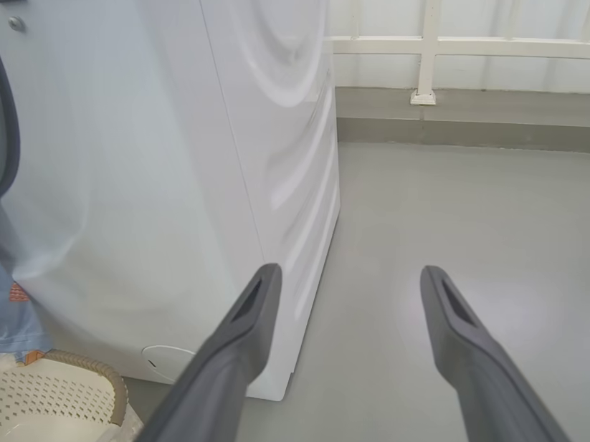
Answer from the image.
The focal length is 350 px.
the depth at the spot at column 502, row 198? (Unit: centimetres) 69.0
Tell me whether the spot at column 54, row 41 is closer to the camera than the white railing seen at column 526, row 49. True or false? True
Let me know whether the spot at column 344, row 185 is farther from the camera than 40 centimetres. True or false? True
